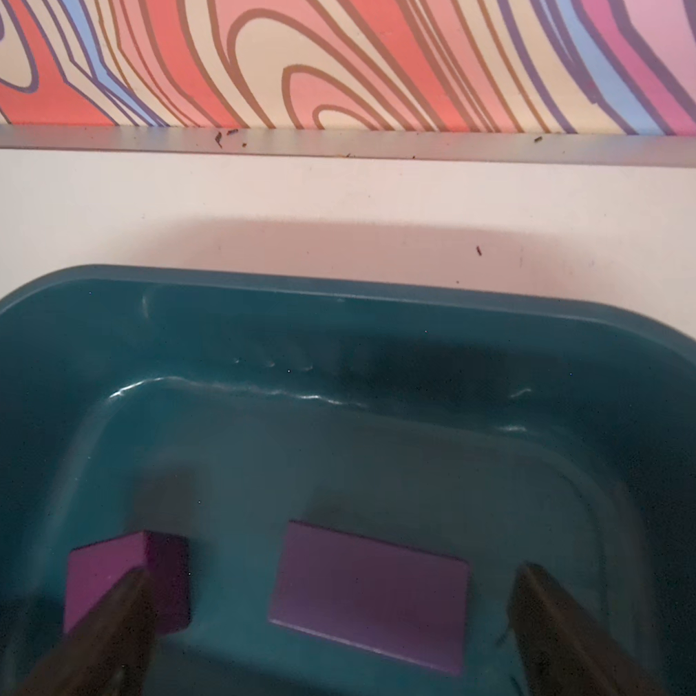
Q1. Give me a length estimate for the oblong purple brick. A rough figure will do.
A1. About 6 cm

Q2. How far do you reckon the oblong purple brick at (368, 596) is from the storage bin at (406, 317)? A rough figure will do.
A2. About 8 cm

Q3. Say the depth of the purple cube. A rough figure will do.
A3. About 15 cm

